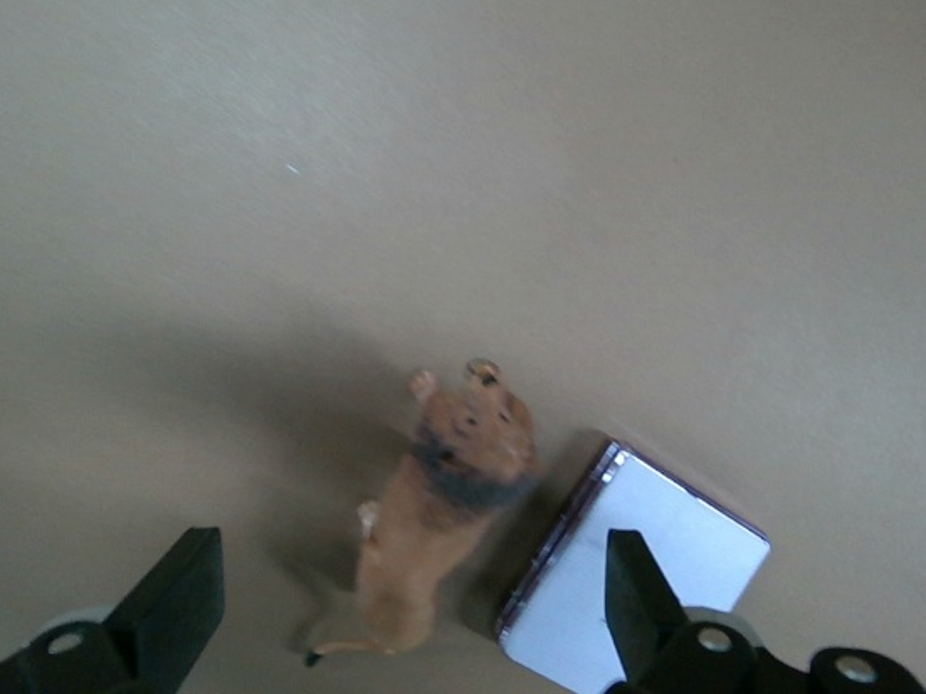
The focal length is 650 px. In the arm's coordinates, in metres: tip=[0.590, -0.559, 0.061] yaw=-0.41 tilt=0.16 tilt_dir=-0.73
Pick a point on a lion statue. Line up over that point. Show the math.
Lion statue: at (444, 518)
Going straight down, the gripper lands at: (411, 516)
Offset right in the picture ≈ 0.009 m
Offset up in the picture ≈ 0.001 m
Picture right, in the arm's axes = (cos(yaw), sin(yaw)) = (cos(-0.41), sin(-0.41)) = (0.917, -0.399)
Picture up, in the arm's axes = (-sin(yaw), cos(yaw)) = (0.399, 0.917)
Move = offset right × picture right + offset up × picture up = 0.009 × (0.917, -0.399) + 0.001 × (0.399, 0.917) = (0.009, -0.003) m
New position = tip + move = (0.590, -0.559) + (0.009, -0.003) = (0.599, -0.562) m
Distance to move = √(0.009² + (-0.003)²) = 0.009 m
Lined up before moving (within 0.02 m)? 0.009 < 0.02, so yes
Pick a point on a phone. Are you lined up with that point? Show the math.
Phone: at (587, 578)
Going straight down, the gripper lands at: (411, 516)
Offset right in the picture ≈ 0.064 m
Offset up in the picture ≈ -0.046 m
Picture right, in the arm's axes = (cos(yaw), sin(yaw)) = (cos(-0.41), sin(-0.41)) = (0.917, -0.399)
Picture up, in the arm's axes = (-sin(yaw), cos(yaw)) = (0.399, 0.917)
Move = offset right × picture right + offset up × picture up = 0.064 × (0.917, -0.399) + (-0.046) × (0.399, 0.917) = (0.040, -0.068) m
New position = tip + move = (0.590, -0.559) + (0.040, -0.068) = (0.630, -0.627) m
Distance to move = √(0.040² + (-0.068)²) = 0.079 m
Lined up (within 0.02 m)? 0.079 ≥ 0.02, so no
